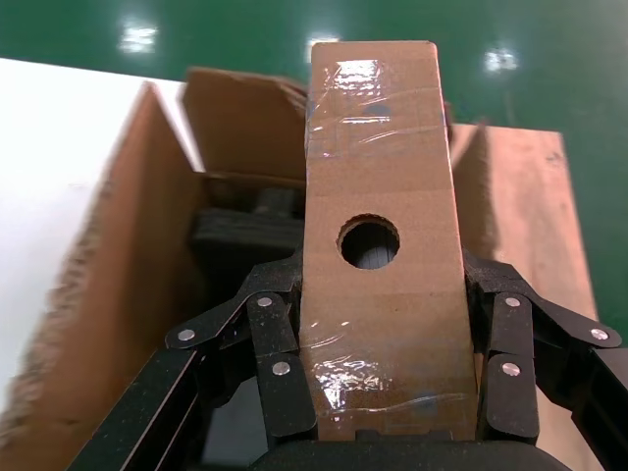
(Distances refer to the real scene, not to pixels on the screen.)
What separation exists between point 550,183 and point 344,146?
1.431 metres

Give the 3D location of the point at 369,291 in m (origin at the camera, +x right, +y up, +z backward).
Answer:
(0.017, -0.017, -0.127)

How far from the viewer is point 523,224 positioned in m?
1.254

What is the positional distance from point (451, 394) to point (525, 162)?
1449mm

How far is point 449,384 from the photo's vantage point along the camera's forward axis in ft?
0.376

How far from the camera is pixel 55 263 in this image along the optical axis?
0.526 metres

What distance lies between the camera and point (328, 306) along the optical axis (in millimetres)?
127

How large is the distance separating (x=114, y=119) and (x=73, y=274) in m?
0.361

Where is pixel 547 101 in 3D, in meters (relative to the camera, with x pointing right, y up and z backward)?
(0.951, 0.548, -1.663)

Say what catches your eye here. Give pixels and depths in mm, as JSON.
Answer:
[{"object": "box", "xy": [377, 177], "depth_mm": 140}]

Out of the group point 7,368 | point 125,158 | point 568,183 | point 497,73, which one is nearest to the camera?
point 125,158

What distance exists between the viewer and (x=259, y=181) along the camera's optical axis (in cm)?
51.7

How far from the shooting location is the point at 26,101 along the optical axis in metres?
0.620

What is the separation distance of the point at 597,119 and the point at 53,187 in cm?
188.2

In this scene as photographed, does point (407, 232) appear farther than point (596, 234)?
No

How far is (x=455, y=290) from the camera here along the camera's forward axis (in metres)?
0.124

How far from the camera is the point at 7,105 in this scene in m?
0.618
